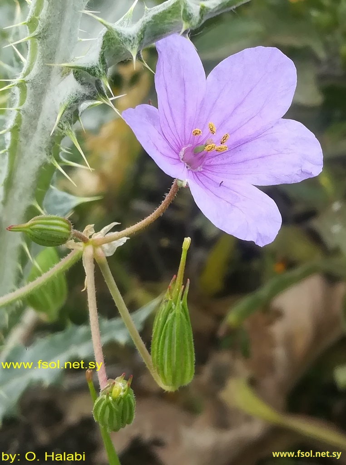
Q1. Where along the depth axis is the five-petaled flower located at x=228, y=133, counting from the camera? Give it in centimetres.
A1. 12.6 centimetres, roughly.

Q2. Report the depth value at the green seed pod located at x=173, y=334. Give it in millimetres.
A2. Maybe 117 millimetres.

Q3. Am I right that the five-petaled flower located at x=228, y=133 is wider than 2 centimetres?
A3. Yes

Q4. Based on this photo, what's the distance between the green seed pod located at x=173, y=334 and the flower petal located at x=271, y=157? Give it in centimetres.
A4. My estimate is 3.5 centimetres.

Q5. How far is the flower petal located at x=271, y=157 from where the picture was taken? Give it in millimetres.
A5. The flower petal located at x=271, y=157 sits about 119 millimetres away.

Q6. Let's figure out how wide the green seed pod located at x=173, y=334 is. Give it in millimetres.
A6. It measures about 7 millimetres.

